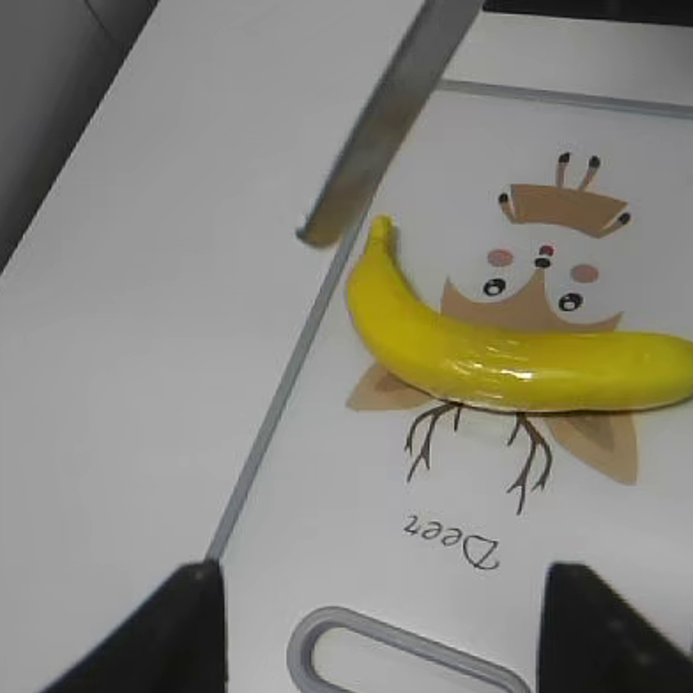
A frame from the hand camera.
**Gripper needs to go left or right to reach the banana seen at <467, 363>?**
Right.

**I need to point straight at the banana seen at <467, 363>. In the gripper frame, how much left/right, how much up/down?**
4.3 cm right and 5.0 cm down.

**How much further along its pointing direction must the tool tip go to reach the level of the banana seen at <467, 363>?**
26.9 cm.

